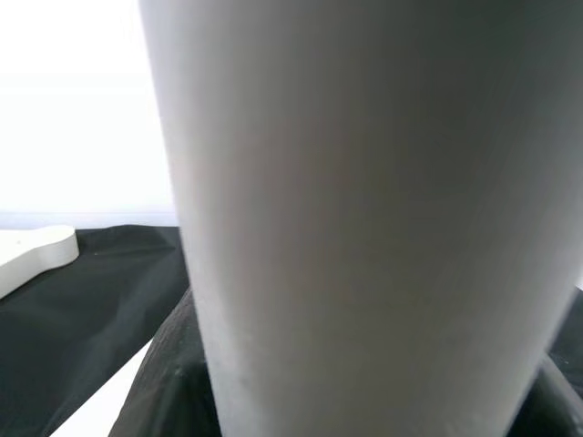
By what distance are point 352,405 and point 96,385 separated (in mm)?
260

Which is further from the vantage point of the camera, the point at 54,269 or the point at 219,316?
the point at 54,269

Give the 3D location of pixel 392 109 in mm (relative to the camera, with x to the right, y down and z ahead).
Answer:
(12, -12, 43)

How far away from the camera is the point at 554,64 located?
0.138 feet

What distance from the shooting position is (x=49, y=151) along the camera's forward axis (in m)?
0.508

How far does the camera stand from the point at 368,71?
4.3cm

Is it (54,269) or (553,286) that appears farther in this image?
(54,269)

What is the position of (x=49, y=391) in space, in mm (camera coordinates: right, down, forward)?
(-162, 119, 248)

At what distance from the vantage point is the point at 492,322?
5.2 centimetres

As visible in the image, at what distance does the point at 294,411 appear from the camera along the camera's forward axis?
60mm

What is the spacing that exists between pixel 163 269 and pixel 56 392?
0.168 metres

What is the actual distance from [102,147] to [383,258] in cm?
53.0

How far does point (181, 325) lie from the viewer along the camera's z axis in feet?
0.229

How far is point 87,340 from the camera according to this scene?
0.975ft

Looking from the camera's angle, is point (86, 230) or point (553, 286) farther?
point (86, 230)

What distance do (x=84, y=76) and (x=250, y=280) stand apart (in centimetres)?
51.7

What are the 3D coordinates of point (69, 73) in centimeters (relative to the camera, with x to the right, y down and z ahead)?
(-27.9, -17.7, 46.6)

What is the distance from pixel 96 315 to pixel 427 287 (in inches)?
13.70

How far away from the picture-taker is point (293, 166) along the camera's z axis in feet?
0.152

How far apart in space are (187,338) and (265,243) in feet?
0.094

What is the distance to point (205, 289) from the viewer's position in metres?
0.062
